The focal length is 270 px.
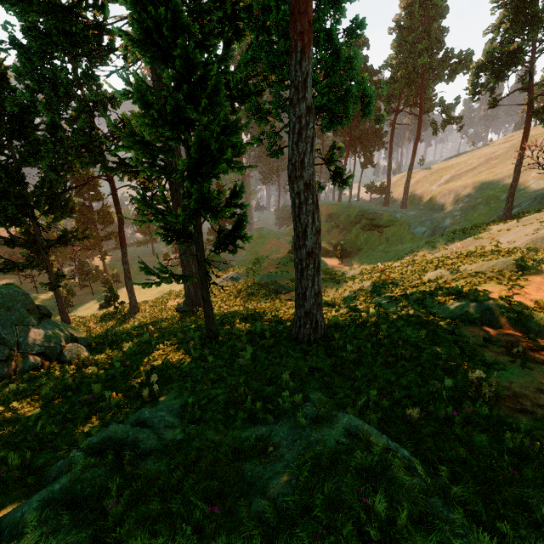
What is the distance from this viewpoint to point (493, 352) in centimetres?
774

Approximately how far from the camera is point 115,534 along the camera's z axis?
343 centimetres

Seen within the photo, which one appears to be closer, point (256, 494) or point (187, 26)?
point (256, 494)

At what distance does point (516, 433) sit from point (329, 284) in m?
18.3

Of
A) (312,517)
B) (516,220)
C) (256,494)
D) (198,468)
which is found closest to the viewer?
(312,517)

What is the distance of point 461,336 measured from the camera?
8656 millimetres

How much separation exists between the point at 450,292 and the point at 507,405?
21.2ft

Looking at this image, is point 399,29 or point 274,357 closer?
point 274,357

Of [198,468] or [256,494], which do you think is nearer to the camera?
[256,494]

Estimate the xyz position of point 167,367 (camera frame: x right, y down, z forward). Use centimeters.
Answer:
(-375, 341, 971)

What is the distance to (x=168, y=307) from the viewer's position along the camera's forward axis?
2805cm

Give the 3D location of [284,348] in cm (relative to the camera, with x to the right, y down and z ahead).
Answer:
(43, 267, 954)

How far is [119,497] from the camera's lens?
3938mm

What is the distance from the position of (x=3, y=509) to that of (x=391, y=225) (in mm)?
47870

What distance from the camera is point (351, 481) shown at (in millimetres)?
3463

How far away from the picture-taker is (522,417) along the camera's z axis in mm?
5508

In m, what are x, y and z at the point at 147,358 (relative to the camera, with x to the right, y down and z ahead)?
(-4.81, 3.33, 10.51)

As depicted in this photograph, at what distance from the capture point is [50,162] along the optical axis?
74.1 ft

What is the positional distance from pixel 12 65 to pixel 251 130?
60880 mm

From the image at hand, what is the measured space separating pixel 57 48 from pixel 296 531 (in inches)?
1196

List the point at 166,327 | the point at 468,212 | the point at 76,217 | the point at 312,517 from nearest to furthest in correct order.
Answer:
the point at 312,517 → the point at 166,327 → the point at 468,212 → the point at 76,217

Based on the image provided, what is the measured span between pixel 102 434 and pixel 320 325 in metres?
6.89

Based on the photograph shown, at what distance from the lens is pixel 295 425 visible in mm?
4848
